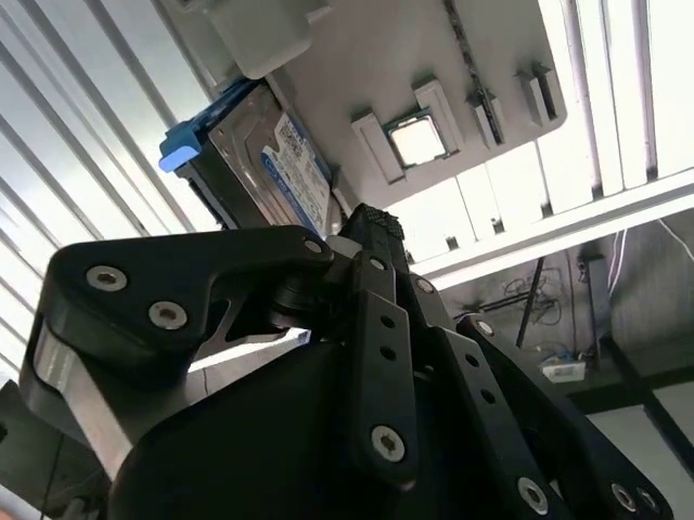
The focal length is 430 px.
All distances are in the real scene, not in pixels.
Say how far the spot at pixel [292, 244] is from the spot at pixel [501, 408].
about 0.060 m

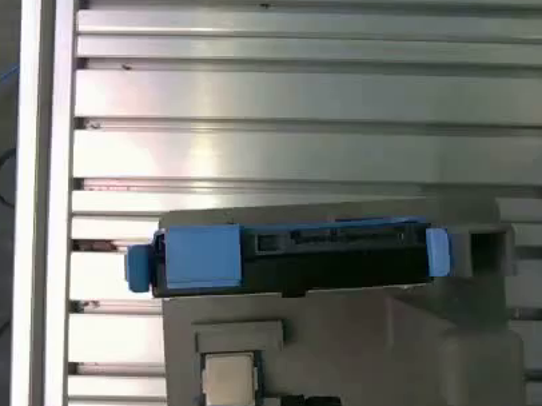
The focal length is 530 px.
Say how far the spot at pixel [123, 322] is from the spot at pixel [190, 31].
about 0.197 m

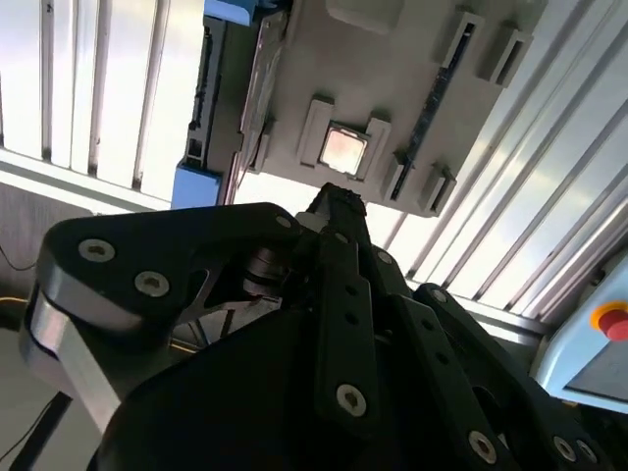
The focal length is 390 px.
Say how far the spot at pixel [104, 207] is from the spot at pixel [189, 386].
about 0.357 m

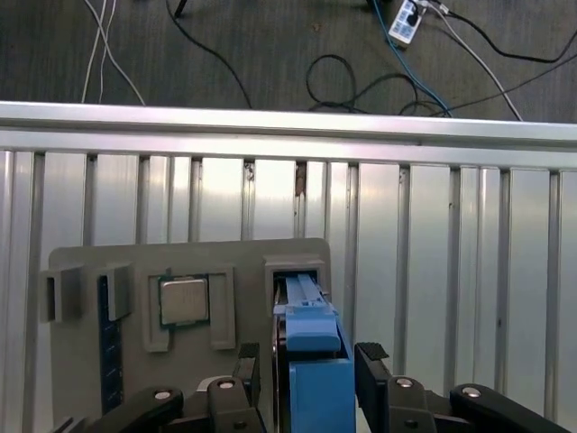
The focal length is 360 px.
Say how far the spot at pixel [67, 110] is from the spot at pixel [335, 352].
about 0.267 m

